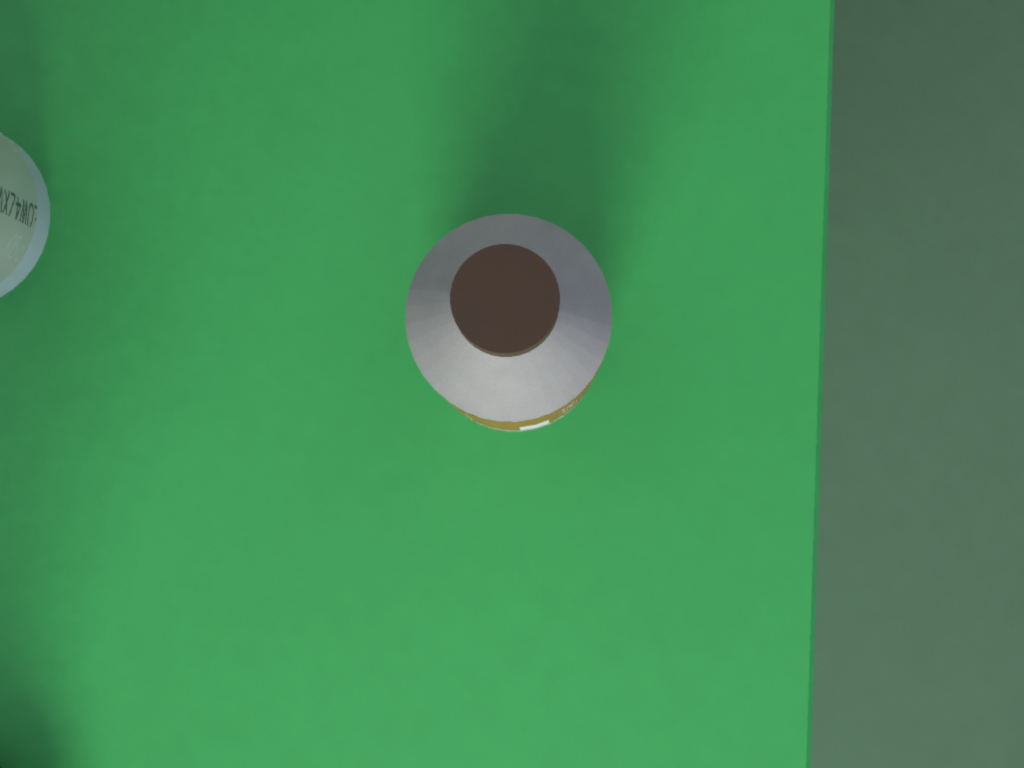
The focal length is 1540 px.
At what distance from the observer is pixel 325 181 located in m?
0.572

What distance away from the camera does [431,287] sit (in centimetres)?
45.2

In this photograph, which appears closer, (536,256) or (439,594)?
(536,256)

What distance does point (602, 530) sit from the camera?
0.561 m

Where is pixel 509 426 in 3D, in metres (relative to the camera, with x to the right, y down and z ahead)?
(-0.001, 0.014, 0.513)

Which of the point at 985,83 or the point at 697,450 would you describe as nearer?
the point at 697,450

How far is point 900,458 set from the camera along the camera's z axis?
116.8 centimetres

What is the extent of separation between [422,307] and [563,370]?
1.80 inches

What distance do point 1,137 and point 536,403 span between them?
22.9 cm

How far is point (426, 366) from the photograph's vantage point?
18.08 inches

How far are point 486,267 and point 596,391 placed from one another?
6.06 inches

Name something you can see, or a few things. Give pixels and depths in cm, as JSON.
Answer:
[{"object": "bottle", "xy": [509, 320], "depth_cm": 41.8}]

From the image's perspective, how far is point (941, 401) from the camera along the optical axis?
1.170 m

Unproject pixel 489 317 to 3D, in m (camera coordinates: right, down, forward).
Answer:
(-0.006, -0.018, 0.418)

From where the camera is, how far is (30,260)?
0.565 meters

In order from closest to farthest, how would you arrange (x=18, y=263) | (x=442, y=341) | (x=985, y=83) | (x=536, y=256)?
(x=536, y=256)
(x=442, y=341)
(x=18, y=263)
(x=985, y=83)

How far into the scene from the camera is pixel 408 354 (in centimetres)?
56.7

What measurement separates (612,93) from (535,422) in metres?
0.142
